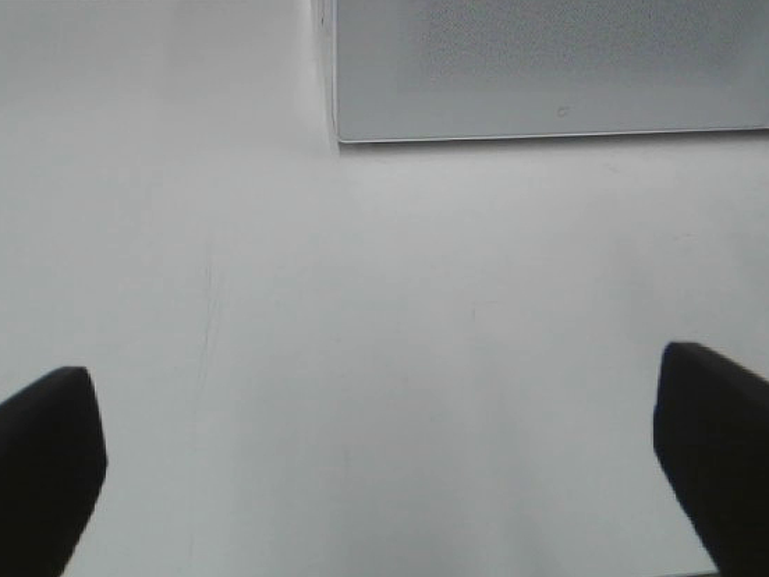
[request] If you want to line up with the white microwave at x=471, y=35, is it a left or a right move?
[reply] Right.
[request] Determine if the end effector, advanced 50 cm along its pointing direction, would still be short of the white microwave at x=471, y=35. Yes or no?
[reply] No.
